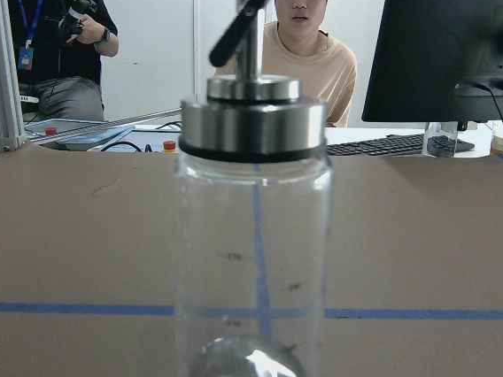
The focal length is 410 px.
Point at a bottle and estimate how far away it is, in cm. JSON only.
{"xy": [254, 171], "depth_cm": 12.0}
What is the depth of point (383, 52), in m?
0.72
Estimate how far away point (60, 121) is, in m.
1.24
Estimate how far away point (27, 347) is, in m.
0.25
